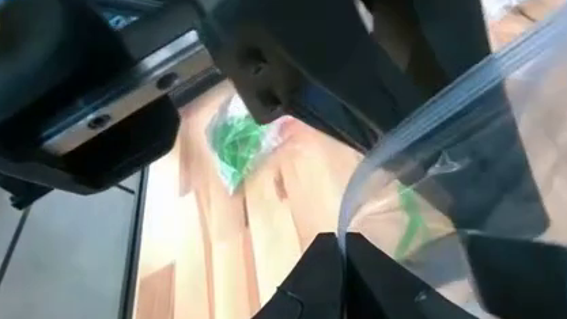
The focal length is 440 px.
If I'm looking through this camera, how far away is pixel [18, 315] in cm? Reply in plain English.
Pixel [18, 315] has a depth from the camera of 211.9 cm.
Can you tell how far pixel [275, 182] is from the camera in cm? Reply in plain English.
The distance from the camera to pixel [275, 182] is 43.8 cm.
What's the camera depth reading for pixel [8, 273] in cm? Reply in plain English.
The distance from the camera to pixel [8, 273] is 244.7 cm.
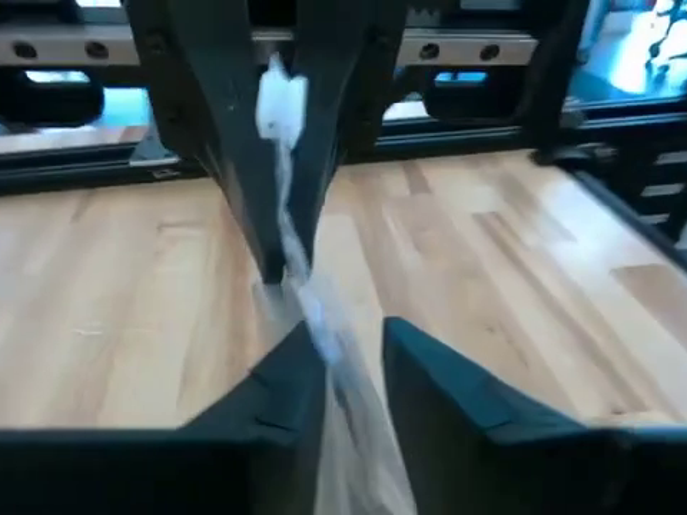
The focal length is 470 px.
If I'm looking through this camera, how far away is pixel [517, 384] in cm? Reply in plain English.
Pixel [517, 384] has a depth from the camera of 27.4 cm.
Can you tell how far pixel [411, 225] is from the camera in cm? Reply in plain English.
The distance from the camera to pixel [411, 225] is 41.4 cm.
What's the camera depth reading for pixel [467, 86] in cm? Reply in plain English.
The distance from the camera to pixel [467, 86] is 17.2 cm.
